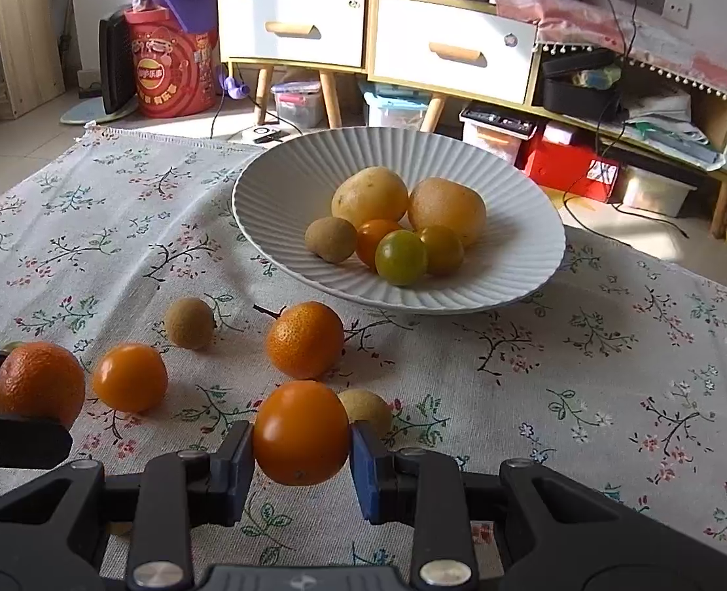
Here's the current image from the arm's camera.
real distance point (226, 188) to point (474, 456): 25.3cm.
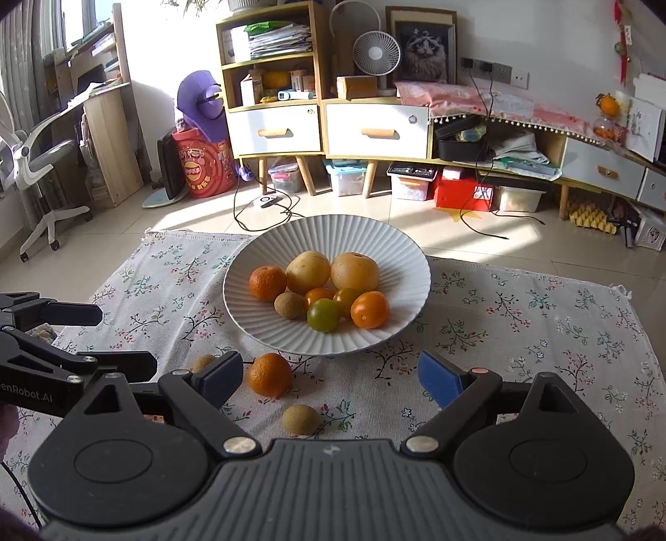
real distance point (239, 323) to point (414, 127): 96.7cm.
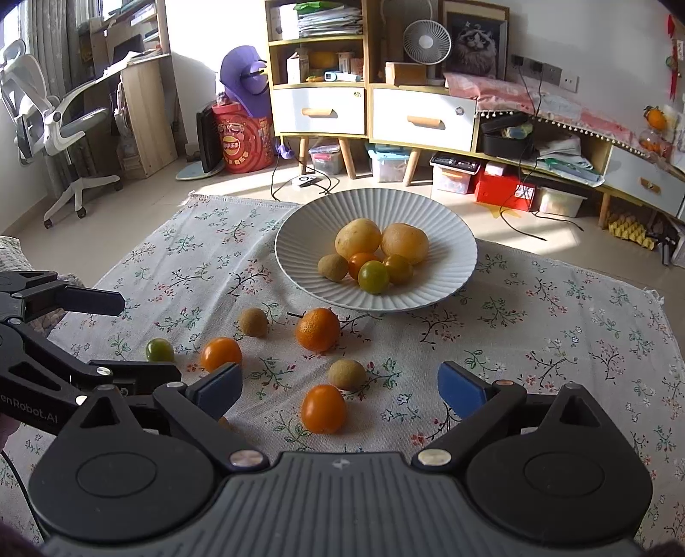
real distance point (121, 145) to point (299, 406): 193.2cm.
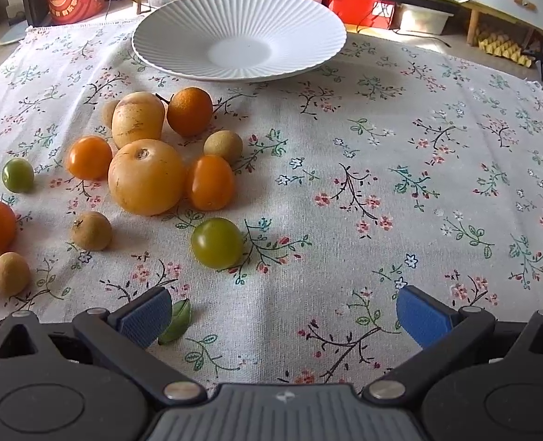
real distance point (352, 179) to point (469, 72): 27.6cm.
